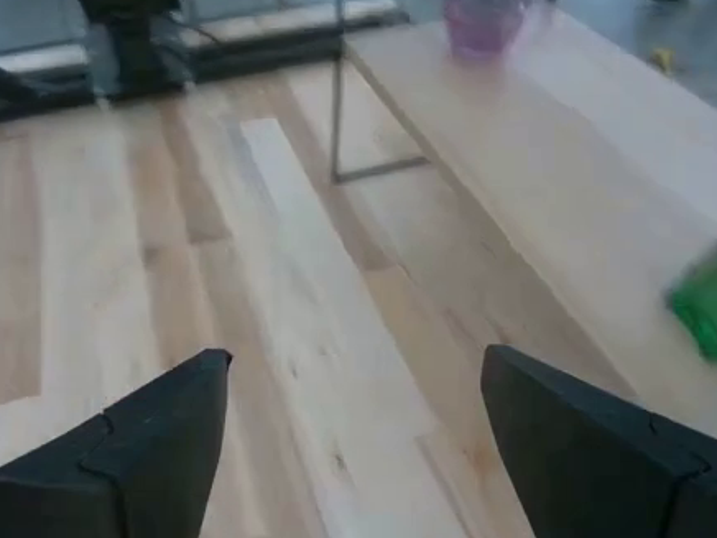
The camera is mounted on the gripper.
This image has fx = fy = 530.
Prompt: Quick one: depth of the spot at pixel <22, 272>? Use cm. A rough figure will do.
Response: Roughly 44 cm from the viewpoint.

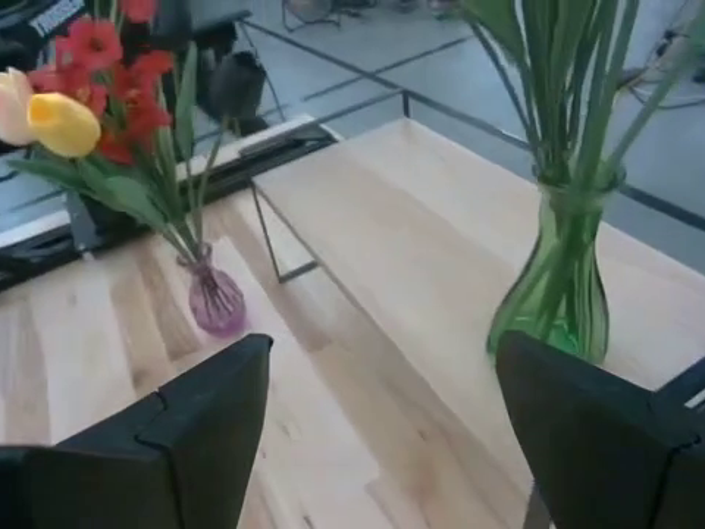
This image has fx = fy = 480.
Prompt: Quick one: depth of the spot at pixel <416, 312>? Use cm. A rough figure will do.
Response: Roughly 33 cm from the viewpoint.

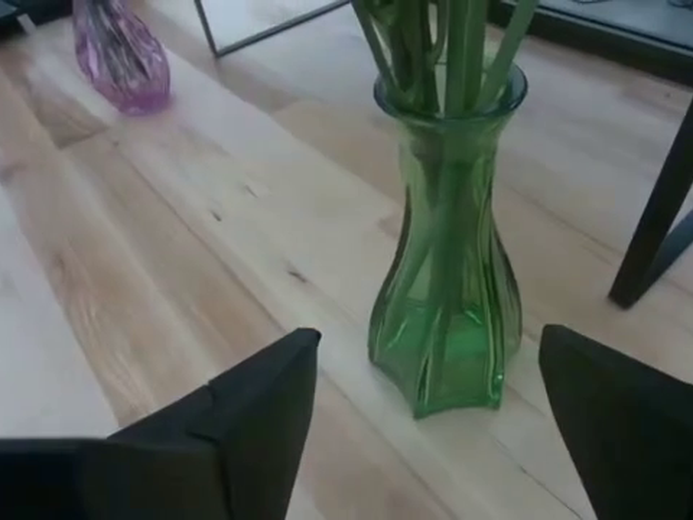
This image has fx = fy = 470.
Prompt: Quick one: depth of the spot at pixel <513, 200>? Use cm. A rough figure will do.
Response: Roughly 26 cm from the viewpoint.

